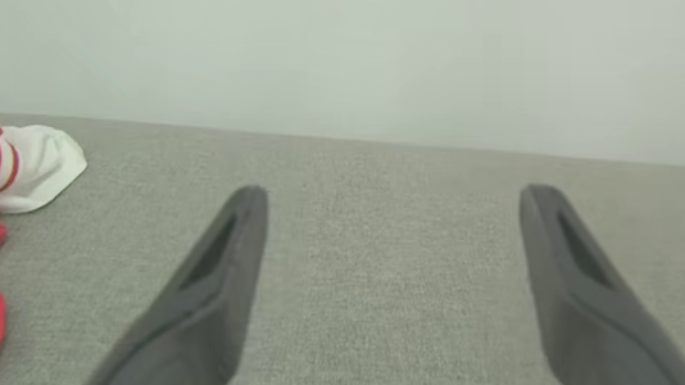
How far does the camera sit from the spot at pixel [479, 50]?

24.1 inches

How far does the camera sit from the spot at pixel [313, 289]?

11.8 inches

How far does the camera sit from the spot at pixel [522, 119]?

25.4 inches

How far does the camera sit from the spot at pixel [381, 216]?

14.4 inches

How far does the camera sit from the spot at pixel [380, 161]?

17.3 inches

How far does the camera sit from the spot at pixel [158, 135]?

18.0 inches

